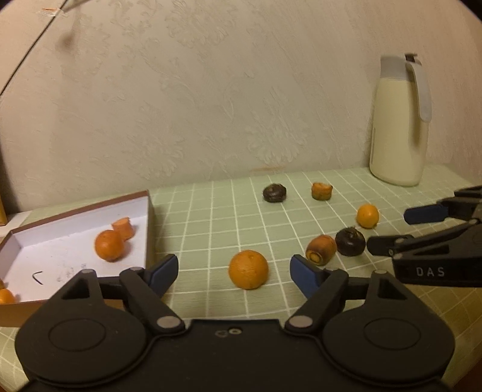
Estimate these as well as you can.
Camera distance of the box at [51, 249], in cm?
28.8 centimeters
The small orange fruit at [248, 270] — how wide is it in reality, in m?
0.039 meters
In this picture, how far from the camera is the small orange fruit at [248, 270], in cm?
20.5 centimeters
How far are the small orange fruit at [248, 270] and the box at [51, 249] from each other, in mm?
349 millimeters
